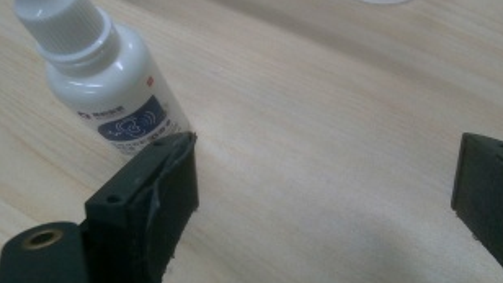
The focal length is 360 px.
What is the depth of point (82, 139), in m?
0.148
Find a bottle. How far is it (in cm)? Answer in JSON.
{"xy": [102, 71], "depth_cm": 9.8}
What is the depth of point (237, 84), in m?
0.160
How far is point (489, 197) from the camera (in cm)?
8.1
